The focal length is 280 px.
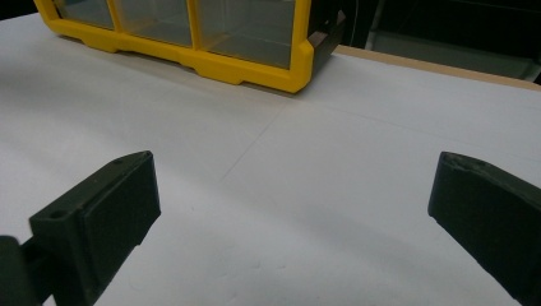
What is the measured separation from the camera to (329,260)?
0.507 ft

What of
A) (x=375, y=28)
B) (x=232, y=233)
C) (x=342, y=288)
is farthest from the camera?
(x=375, y=28)

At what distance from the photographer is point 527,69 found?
102.5cm

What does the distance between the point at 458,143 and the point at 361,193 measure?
0.381 feet

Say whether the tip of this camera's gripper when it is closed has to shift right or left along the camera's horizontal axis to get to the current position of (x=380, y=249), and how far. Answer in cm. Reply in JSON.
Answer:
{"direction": "right", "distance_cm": 5.6}

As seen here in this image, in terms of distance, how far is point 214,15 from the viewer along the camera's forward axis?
0.930 feet

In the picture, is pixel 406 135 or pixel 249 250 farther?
pixel 406 135

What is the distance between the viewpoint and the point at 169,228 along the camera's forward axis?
166mm

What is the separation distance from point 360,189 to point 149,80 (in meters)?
0.25

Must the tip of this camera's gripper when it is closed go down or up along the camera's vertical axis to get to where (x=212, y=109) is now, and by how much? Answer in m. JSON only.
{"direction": "up", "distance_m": 0.049}

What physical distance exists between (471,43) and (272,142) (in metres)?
1.20

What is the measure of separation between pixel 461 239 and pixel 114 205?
9.6cm

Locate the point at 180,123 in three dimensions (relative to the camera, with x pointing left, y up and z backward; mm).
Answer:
(81, 27, -250)

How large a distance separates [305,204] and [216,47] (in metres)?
0.21

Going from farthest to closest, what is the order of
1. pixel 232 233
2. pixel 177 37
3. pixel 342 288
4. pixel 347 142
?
pixel 177 37 → pixel 347 142 → pixel 232 233 → pixel 342 288

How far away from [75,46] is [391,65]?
1.400 feet

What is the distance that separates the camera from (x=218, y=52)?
1.004 feet

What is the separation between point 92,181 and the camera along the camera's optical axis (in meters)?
0.07

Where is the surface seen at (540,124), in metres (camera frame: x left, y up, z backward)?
(-0.261, 0.027, -0.266)

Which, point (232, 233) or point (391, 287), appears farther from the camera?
point (232, 233)

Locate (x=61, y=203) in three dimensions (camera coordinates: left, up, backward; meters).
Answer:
(0.044, -0.011, -0.059)

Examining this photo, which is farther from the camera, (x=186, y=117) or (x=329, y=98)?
(x=329, y=98)

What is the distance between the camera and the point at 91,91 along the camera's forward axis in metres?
0.29

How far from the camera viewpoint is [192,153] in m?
0.22

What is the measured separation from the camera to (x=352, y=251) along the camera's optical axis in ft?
0.52

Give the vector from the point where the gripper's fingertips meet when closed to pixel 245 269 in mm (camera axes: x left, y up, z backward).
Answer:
(22, -56, -36)

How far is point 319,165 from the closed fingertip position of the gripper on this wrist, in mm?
107
